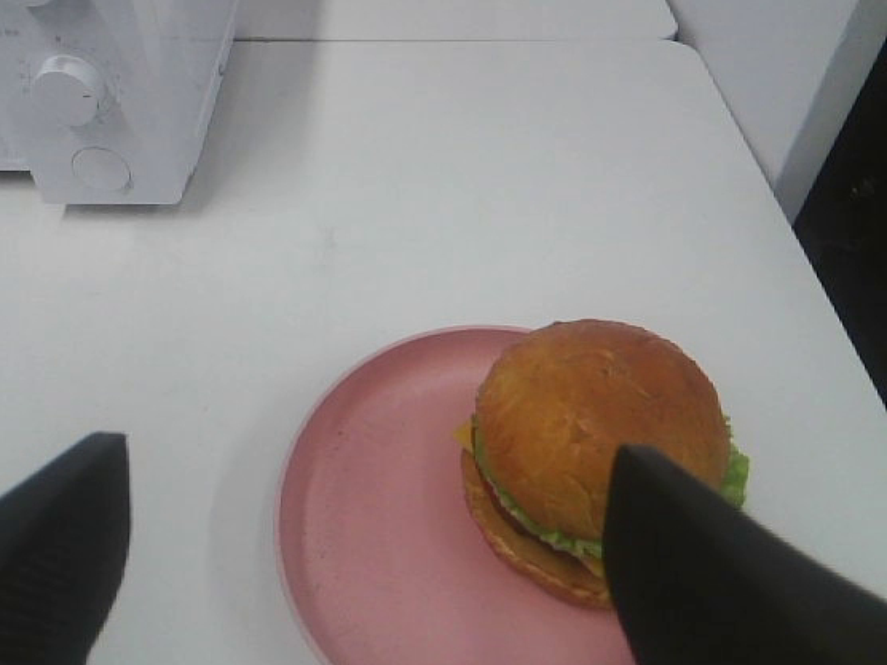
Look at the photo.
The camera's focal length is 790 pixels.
[request] how far ahead along the gripper direction is the pink plate at x=378, y=547
Measure in centimeters. Number only.
[reply] 19.7
[request] In tool terms, how much left/right and up/down until the tool tip points at the pink plate at x=378, y=547 (centimeters)?
[reply] right 0.5, down 17.0
